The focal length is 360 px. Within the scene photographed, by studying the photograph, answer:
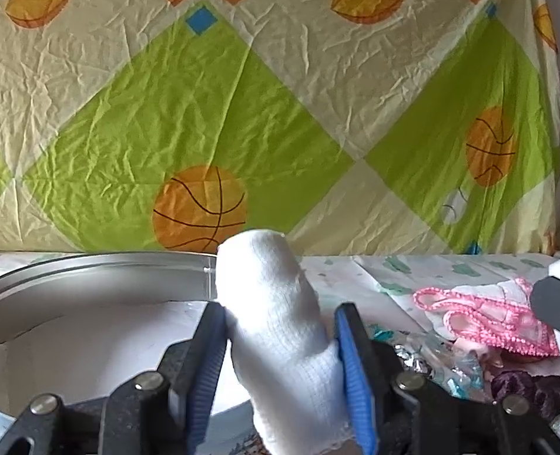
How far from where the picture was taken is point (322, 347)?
10.6cm

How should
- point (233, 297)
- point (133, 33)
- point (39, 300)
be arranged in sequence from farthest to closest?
1. point (133, 33)
2. point (39, 300)
3. point (233, 297)

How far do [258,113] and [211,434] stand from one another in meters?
0.466

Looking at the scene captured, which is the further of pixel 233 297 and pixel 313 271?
pixel 313 271

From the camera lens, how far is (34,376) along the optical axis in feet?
0.682

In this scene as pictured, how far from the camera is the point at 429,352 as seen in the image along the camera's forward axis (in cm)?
22.4

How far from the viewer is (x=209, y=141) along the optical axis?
513mm

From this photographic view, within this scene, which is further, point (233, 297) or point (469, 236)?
point (469, 236)

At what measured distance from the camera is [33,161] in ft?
1.544

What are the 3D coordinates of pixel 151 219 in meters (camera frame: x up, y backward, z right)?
(0.011, -0.530, -0.198)

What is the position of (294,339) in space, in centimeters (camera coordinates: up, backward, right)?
(-3.4, -10.5, 0.4)

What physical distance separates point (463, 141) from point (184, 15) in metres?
0.535

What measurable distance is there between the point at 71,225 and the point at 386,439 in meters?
0.573

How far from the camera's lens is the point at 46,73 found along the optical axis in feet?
1.453

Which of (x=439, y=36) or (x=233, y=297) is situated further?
(x=439, y=36)

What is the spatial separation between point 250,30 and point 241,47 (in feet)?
0.108

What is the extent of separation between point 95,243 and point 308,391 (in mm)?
530

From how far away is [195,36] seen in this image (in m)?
0.475

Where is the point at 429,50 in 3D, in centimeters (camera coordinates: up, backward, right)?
(31.1, -54.0, 26.5)

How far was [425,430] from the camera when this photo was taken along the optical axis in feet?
0.203

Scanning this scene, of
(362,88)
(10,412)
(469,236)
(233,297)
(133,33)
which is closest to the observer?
(233,297)

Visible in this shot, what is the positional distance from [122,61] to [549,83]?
0.842 meters

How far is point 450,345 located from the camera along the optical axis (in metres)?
0.234
